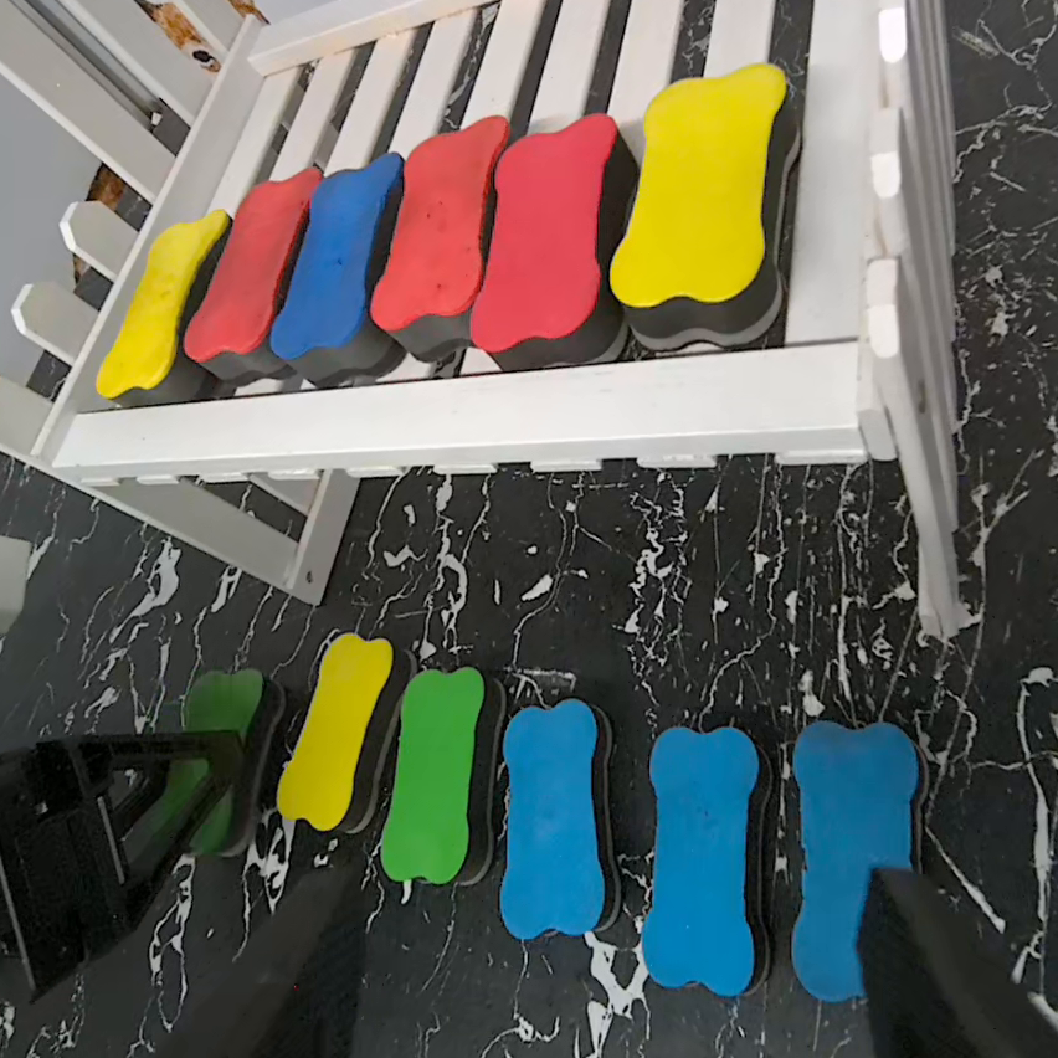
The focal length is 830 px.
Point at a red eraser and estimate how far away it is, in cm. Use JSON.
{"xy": [256, 263], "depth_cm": 27.6}
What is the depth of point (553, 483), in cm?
38.1
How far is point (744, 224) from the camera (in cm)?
19.8
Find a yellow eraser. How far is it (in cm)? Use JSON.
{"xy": [339, 755], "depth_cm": 34.1}
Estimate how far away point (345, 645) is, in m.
0.365
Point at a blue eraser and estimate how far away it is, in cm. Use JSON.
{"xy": [861, 771], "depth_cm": 25.6}
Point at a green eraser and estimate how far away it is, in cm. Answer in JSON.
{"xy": [438, 848], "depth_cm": 30.5}
